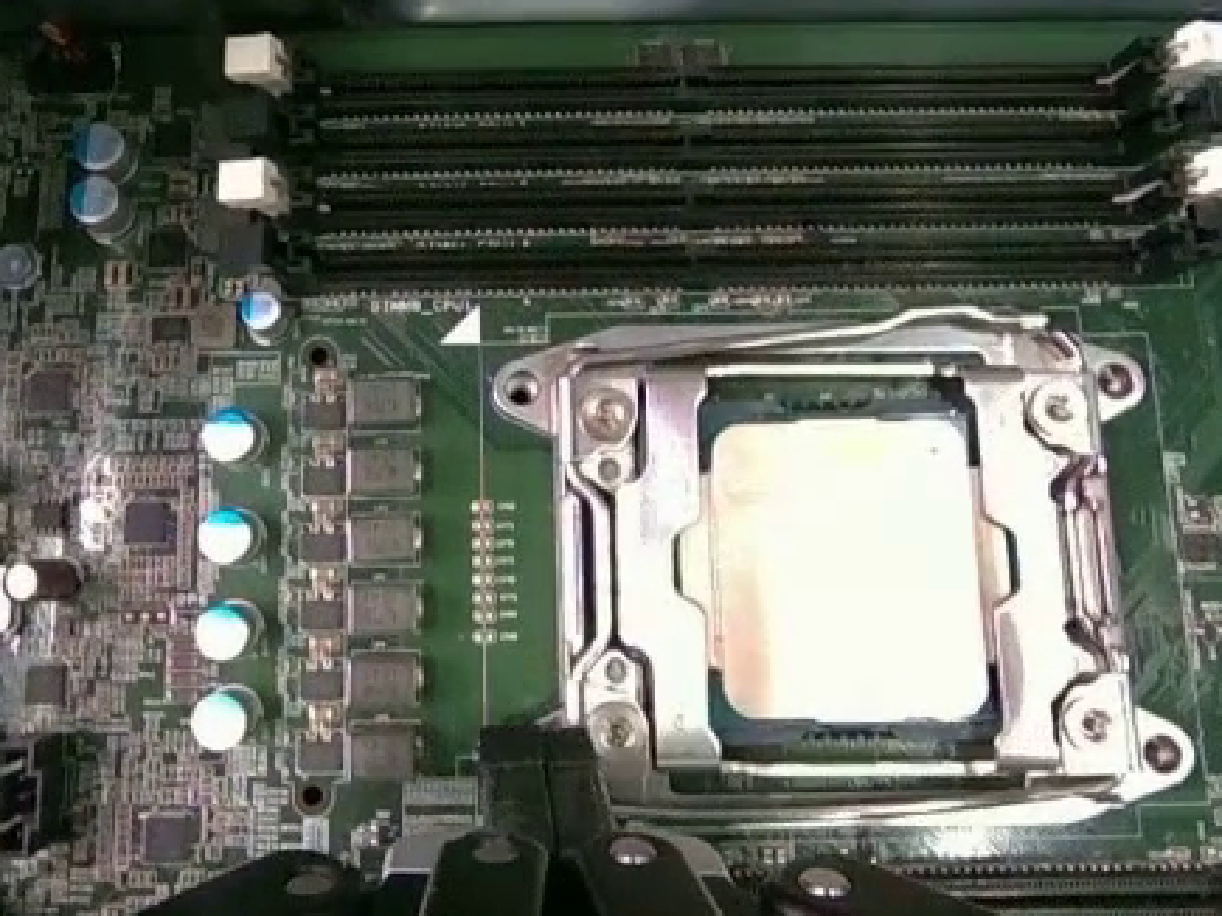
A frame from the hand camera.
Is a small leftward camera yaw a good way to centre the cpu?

no

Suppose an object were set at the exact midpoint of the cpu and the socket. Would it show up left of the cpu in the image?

no

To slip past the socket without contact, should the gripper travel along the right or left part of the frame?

left

